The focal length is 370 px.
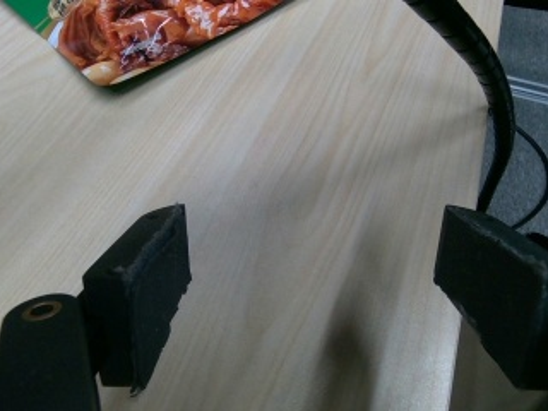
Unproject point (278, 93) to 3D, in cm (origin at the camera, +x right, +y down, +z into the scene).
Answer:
(0.2, -6.0, 20.0)

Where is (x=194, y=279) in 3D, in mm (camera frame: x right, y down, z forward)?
(-31, 29, 145)

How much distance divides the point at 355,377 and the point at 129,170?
13.0 centimetres

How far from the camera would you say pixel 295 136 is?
7.20 inches

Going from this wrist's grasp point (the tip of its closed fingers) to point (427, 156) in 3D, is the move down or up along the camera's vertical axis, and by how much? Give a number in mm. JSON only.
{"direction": "up", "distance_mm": 31}

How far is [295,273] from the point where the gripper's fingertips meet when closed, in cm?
3.7

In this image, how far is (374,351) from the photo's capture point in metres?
0.129

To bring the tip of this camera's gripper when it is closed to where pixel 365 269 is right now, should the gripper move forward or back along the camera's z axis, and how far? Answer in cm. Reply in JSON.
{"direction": "forward", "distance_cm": 3.2}

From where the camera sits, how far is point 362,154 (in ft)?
0.577

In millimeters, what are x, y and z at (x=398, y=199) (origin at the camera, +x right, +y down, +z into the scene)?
(54, -3, 162)

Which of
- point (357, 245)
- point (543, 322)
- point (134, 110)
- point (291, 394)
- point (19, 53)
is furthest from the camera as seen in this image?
point (19, 53)

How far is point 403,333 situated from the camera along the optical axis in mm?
132

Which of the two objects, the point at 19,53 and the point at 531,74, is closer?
the point at 19,53

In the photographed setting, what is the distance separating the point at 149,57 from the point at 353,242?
0.496 ft

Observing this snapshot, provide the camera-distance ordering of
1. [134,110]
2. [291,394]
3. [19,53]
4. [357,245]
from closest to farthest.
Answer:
1. [291,394]
2. [357,245]
3. [134,110]
4. [19,53]

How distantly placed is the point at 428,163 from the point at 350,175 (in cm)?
3.8

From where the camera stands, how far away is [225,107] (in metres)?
0.195

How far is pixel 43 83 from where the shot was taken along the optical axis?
0.683ft

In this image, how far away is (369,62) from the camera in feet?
0.695

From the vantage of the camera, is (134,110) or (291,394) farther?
(134,110)

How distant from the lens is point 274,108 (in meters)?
0.193

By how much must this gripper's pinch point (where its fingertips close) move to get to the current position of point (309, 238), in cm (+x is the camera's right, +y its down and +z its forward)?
(0.3, 0.6, 4.0)

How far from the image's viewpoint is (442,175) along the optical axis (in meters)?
0.169

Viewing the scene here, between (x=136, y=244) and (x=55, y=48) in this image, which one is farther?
(x=55, y=48)

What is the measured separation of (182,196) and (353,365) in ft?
0.322

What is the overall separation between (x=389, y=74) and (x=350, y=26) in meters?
0.049

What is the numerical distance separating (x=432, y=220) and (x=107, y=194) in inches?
5.61
